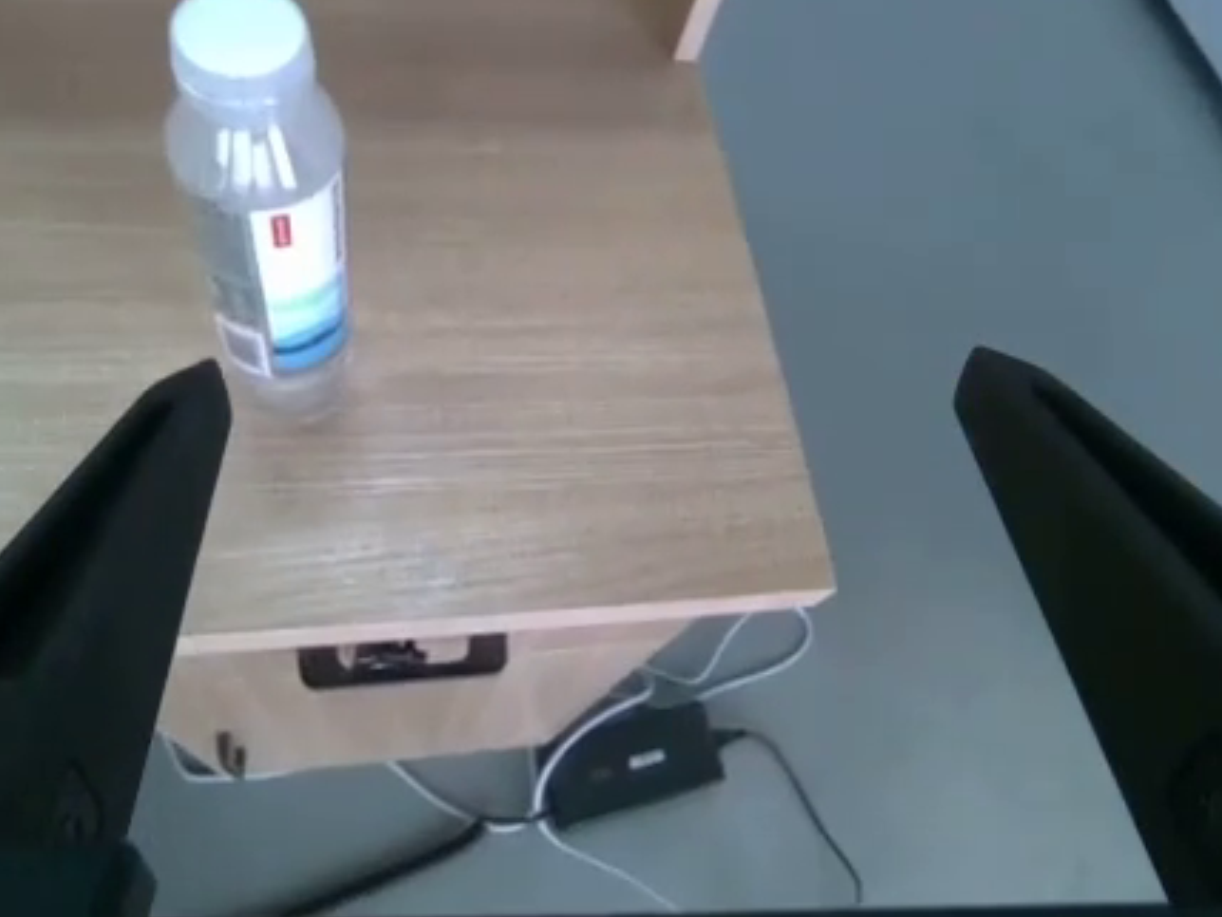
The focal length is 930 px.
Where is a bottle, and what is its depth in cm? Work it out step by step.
Position in the image: (254, 140)
Opposite edges: (191, 203), (342, 198)
Apparent size = √((342 - 191)² + (203 - 198)²) = 151 px
Physical size ≈ 4.7 cm
Distance = focal length · physical size / apparent size = 930 · 4.7 / 151 = 28.9 cm
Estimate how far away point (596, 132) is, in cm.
53.9
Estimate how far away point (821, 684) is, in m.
1.161
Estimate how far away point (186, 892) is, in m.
0.915
